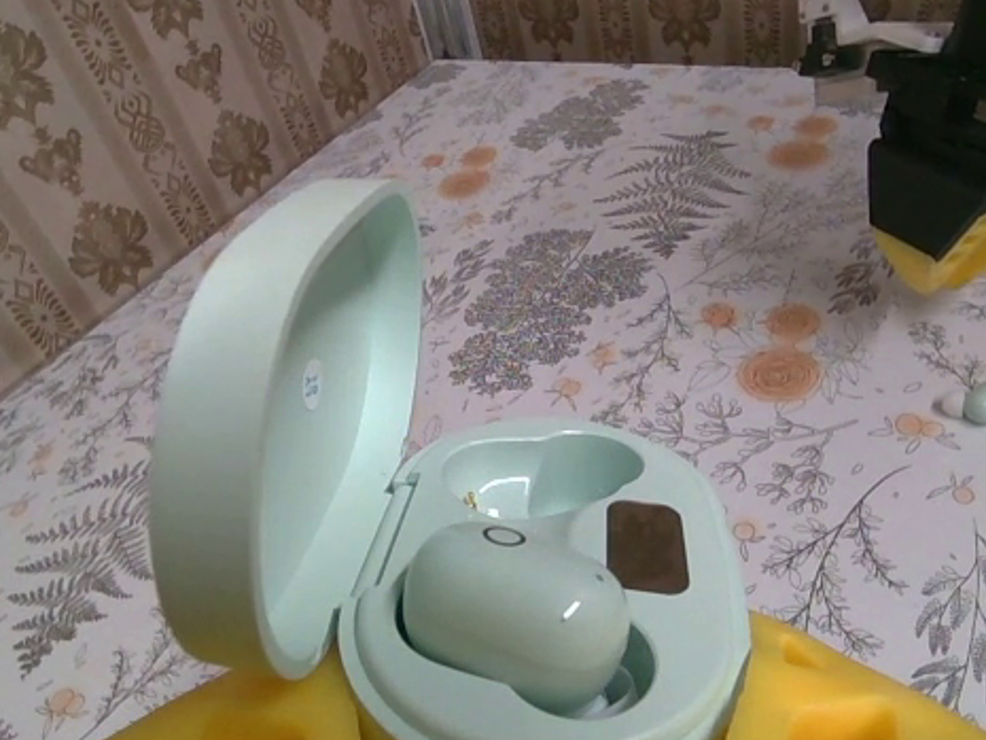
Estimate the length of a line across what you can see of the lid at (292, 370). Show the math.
Real size ≈ 4.4 cm
Endpoints: (235, 667), (329, 180)
Apparent size = √((329 - 235)² + (667 - 180)²) = 496 px
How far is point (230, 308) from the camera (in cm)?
6.0
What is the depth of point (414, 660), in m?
0.071
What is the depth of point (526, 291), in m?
0.500
